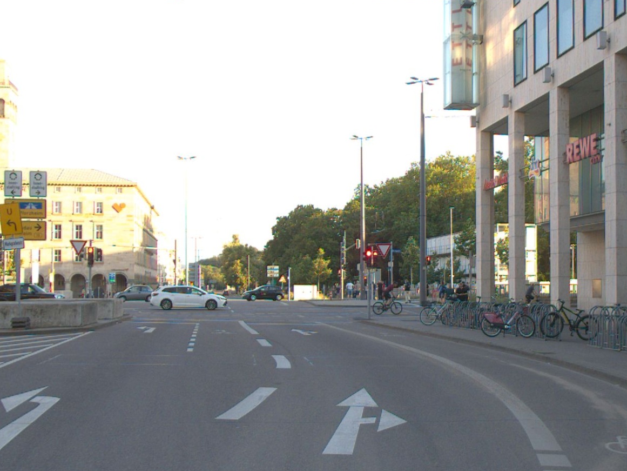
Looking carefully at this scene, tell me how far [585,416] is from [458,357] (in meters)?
8.49

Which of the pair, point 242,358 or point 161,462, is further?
point 242,358

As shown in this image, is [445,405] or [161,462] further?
[445,405]

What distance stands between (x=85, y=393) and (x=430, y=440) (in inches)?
202

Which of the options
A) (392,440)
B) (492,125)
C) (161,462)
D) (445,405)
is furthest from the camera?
(492,125)

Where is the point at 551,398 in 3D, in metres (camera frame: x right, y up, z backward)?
(3.06, -2.00, -11.02)

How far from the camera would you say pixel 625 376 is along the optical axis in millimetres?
12966

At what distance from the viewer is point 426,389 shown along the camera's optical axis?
11.9 meters

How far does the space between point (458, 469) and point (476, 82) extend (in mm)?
38878

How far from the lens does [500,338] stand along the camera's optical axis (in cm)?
2336

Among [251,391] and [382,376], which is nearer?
[251,391]

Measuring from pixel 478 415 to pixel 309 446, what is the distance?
2570mm

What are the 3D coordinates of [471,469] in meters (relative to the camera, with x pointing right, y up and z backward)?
(1.23, -1.74, -6.72)

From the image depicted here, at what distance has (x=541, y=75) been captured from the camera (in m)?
36.5

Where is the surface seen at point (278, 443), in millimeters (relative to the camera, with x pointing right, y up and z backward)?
(-308, -1747, -7695)

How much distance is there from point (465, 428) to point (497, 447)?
102 cm

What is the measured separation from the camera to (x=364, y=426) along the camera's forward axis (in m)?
8.74

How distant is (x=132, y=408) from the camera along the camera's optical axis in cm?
988

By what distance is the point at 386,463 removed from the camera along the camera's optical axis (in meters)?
6.96

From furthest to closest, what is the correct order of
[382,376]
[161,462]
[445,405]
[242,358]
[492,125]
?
[492,125] > [242,358] > [382,376] > [445,405] > [161,462]

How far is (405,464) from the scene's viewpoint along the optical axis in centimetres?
699

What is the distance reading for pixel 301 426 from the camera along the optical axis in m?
8.61

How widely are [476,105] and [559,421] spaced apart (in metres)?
36.3
